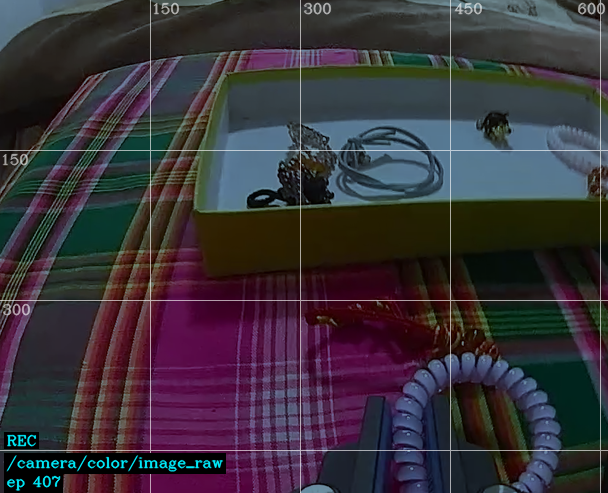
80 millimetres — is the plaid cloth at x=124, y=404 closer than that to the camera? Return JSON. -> {"answer": false}
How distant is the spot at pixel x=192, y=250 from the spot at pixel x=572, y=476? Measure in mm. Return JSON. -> {"answer_mm": 178}
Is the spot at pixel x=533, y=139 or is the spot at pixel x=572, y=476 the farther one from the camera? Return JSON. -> {"answer": "spot at pixel x=533, y=139"}
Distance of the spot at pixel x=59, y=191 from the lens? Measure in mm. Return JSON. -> {"answer_mm": 242}
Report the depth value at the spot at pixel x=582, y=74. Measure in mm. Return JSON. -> {"answer_mm": 656}
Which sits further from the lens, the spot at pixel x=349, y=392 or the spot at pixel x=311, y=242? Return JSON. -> {"answer": "spot at pixel x=311, y=242"}
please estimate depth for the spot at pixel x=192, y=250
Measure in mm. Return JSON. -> {"answer_mm": 200}
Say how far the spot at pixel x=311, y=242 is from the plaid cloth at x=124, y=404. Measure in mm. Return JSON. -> {"answer_mm": 94}
